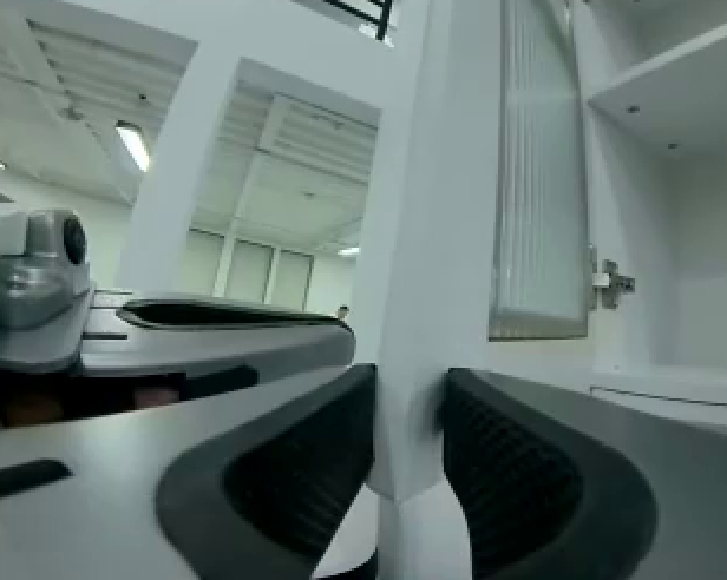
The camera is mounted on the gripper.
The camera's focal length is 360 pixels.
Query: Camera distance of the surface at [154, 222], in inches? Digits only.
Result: 53.1
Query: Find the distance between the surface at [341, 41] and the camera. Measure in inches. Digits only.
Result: 63.0
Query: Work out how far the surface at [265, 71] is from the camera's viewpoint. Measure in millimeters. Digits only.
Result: 1531
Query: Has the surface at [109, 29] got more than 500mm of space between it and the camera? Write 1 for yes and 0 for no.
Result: 1
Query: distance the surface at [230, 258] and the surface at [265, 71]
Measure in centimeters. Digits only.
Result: 487.6
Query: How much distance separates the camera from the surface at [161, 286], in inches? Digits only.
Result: 54.5
